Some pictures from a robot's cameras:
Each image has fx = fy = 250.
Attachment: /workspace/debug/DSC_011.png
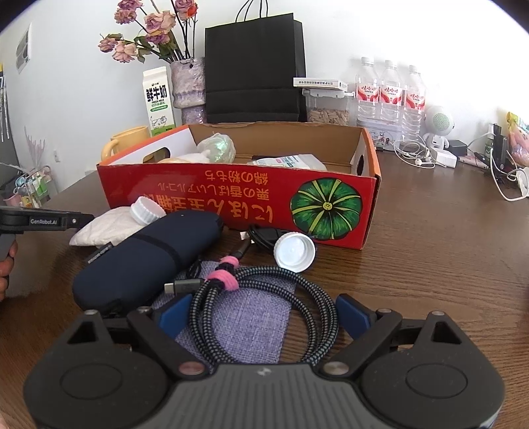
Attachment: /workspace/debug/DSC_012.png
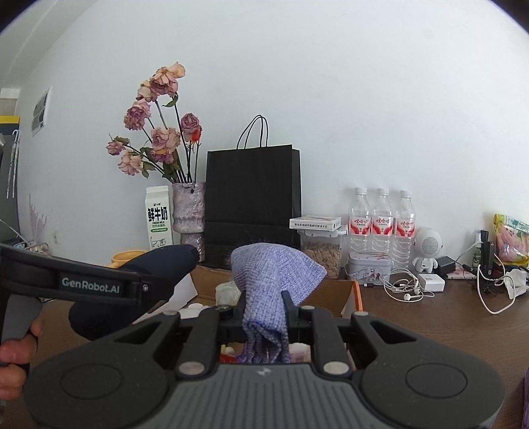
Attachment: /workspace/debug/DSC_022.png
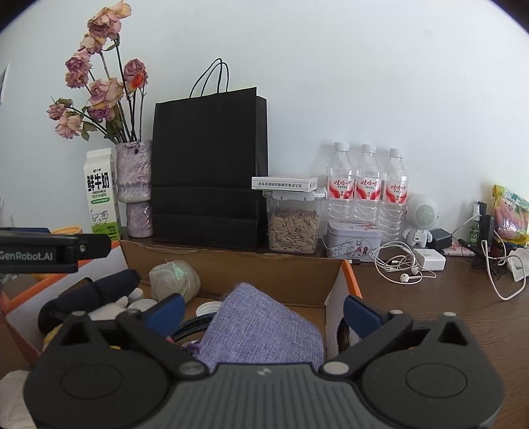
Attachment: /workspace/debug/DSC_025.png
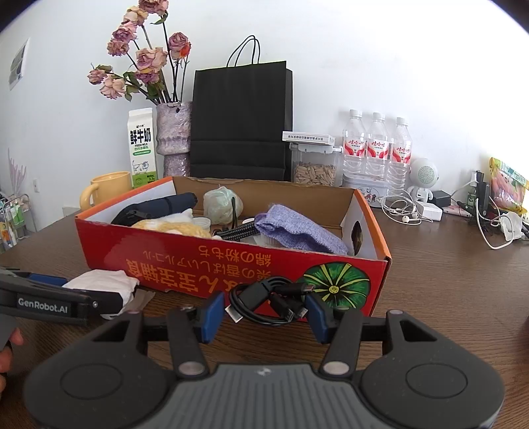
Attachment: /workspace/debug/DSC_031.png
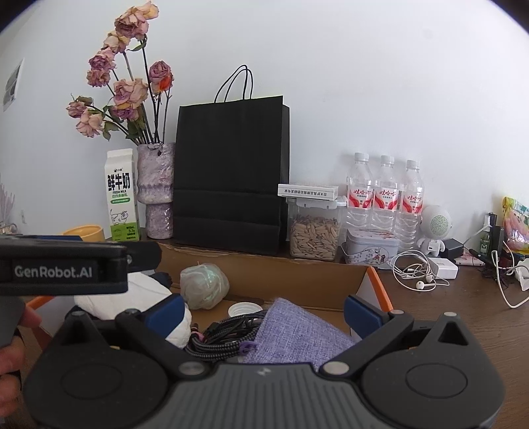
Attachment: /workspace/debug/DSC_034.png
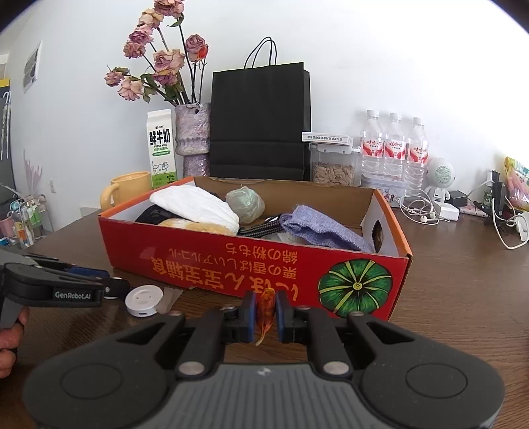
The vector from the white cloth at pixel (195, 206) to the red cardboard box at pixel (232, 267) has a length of 11.3 cm.
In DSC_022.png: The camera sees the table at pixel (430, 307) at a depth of 29.0 cm.
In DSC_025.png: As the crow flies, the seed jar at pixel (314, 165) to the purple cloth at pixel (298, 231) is 37.9 cm.
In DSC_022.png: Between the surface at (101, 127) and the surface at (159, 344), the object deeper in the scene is the surface at (101, 127).
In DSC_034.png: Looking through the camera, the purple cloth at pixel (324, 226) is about 23.4 cm away.
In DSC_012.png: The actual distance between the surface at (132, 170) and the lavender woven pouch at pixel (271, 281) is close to 65.9 cm.
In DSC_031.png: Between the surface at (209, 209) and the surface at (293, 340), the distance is 41.0 cm.
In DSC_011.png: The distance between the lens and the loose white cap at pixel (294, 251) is 18.9 cm.
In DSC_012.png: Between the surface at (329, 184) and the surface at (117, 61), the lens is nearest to the surface at (329, 184).
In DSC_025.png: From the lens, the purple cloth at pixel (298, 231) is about 21.3 cm away.
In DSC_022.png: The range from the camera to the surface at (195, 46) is 49.2 cm.
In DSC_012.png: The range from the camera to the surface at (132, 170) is 61.4 cm.
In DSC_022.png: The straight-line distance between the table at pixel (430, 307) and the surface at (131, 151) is 66.4 cm.
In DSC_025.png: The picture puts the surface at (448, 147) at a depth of 52.1 cm.
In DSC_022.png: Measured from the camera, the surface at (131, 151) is 48.9 cm away.
